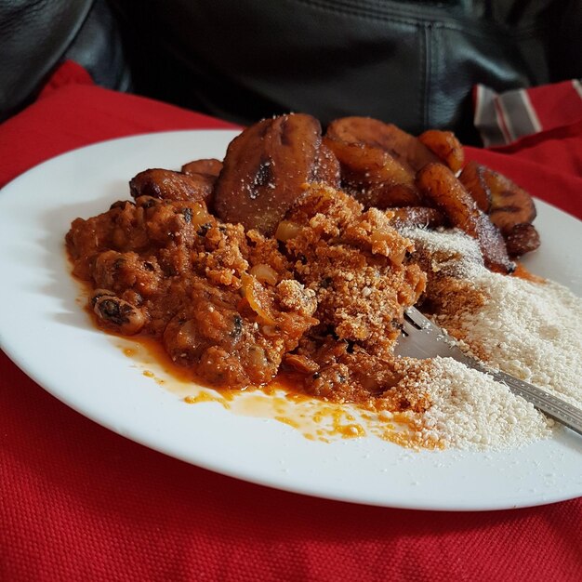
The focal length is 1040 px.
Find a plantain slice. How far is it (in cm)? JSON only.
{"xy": [267, 170], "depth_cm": 40.7}
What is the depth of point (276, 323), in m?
0.356
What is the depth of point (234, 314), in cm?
35.3
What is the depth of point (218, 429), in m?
0.317
